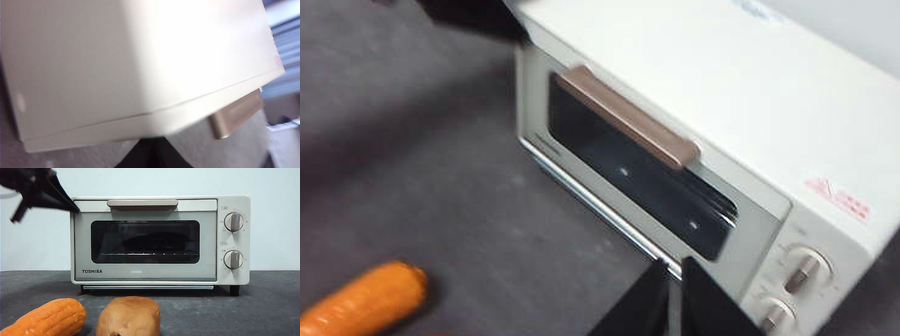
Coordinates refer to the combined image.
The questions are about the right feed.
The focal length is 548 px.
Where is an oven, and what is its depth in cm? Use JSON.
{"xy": [759, 83], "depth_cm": 46.3}
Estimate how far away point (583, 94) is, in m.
0.436
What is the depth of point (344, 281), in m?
0.484
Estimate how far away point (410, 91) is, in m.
0.657
